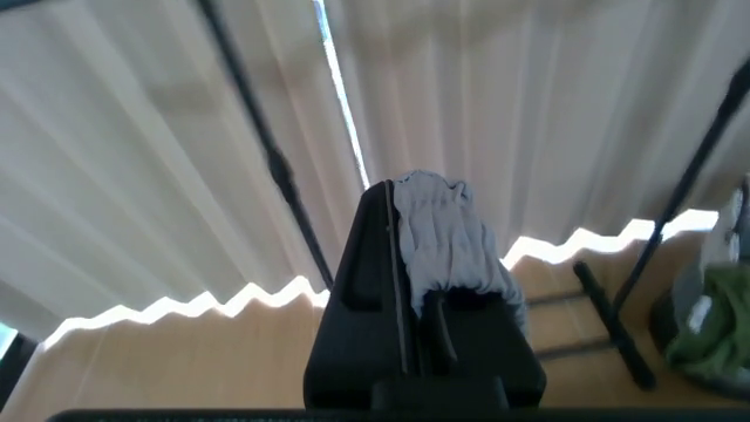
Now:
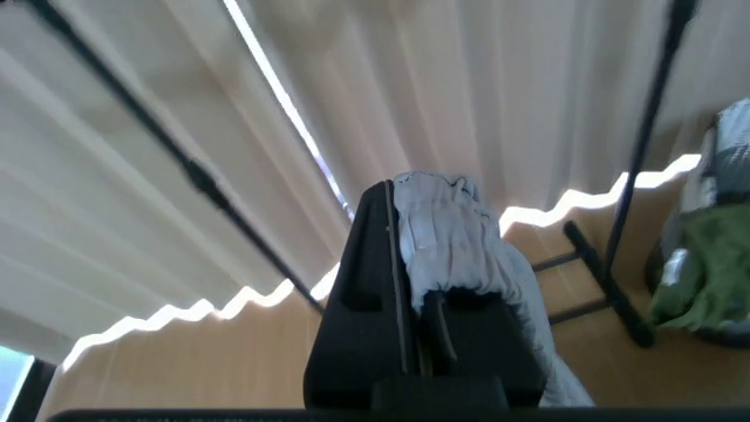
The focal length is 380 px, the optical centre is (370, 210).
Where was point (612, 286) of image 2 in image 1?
[619, 327]
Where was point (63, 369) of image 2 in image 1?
[44, 348]
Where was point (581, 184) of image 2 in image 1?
[594, 225]
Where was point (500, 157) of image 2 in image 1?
[527, 190]
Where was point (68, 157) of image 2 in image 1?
[115, 131]
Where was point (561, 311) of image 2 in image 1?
[566, 344]
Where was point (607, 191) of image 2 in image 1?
[616, 235]
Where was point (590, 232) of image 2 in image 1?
[599, 273]
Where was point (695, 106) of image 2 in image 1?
[711, 167]
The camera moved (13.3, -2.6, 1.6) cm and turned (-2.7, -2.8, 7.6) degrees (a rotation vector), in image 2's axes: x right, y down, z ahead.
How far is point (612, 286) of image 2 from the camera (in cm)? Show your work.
Match in image 1: (619, 327)
Lens distortion: small
With the camera's turn undone = (619, 327) rotated by (2.7, 2.8, -7.6) degrees = (656, 276)
Parallax in x = 656 - 612 = 44 px
Pixels from centre = 656 - 370 = 286 px
Depth = (focal length × move right - pixels from centre × move ahead) / parallax = (380 × 13.3 - 286 × 1.6) / 44 = (5054 - 457.6) / 44 = 4596.4 / 44 = 104.5 cm
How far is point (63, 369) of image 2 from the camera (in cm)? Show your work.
Match in image 1: (44, 348)
Lens distortion: small
With the camera's turn undone = (44, 348) rotated by (2.7, 2.8, -7.6) degrees = (99, 361)
Parallax in x = 99 - 63 = 36 px
Pixels from centre = 99 - 370 = -271 px
Depth = (focal length × move right - pixels from centre × move ahead) / parallax = (380 × 13.3 - (-271) × 1.6) / 36 = (5054 - (-433.6)) / 36 = 5487.6 / 36 = 152.4 cm
